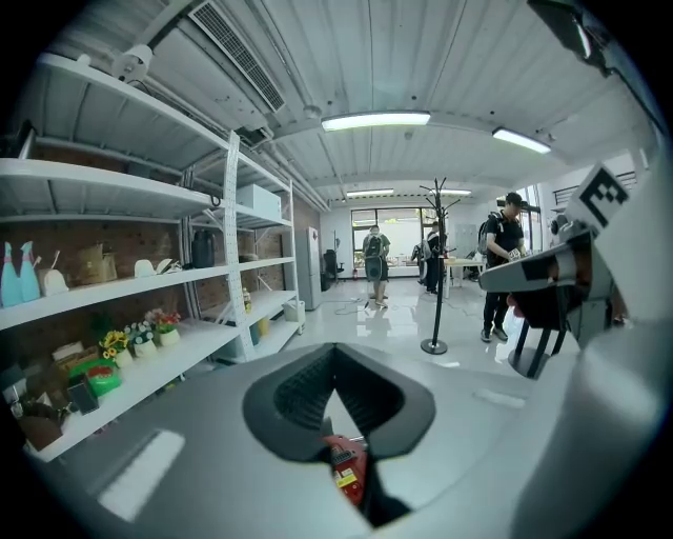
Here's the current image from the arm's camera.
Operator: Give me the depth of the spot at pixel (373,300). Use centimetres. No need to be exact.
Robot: 305
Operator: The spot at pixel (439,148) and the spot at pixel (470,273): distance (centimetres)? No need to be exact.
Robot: 403
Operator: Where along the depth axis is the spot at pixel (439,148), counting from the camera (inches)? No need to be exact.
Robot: 80
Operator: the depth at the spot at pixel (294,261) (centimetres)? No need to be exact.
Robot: 173
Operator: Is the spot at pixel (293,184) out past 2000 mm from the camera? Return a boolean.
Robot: true
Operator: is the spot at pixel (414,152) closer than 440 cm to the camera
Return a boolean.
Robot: true
